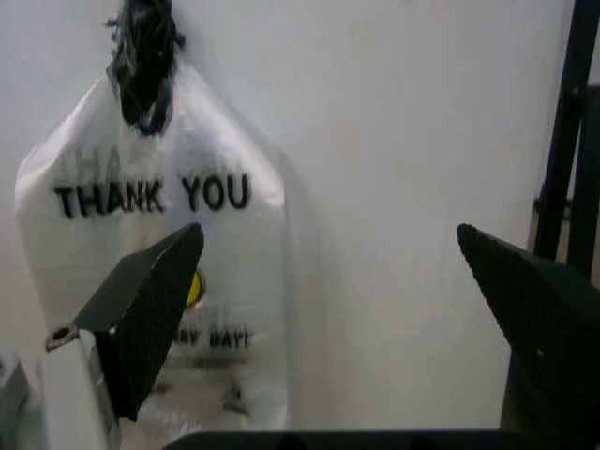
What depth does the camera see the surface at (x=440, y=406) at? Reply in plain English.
From the look of it, the surface at (x=440, y=406) is 46.5 centimetres from the camera.

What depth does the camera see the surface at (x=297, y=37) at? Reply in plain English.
From the look of it, the surface at (x=297, y=37) is 36.6 centimetres from the camera.

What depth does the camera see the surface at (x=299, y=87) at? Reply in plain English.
From the look of it, the surface at (x=299, y=87) is 37.6 centimetres from the camera.

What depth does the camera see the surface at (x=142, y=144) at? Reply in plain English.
From the look of it, the surface at (x=142, y=144) is 36.2 centimetres from the camera.

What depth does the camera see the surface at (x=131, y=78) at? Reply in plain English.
From the look of it, the surface at (x=131, y=78) is 34.1 centimetres from the camera.

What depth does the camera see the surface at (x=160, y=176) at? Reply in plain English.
From the look of it, the surface at (x=160, y=176) is 36.2 centimetres from the camera.

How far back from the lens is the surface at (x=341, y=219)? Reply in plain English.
The range from the camera to the surface at (x=341, y=219) is 40.7 centimetres.

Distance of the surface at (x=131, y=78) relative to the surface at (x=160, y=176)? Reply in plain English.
Between the surface at (x=160, y=176) and the surface at (x=131, y=78), the distance is 8.7 centimetres.

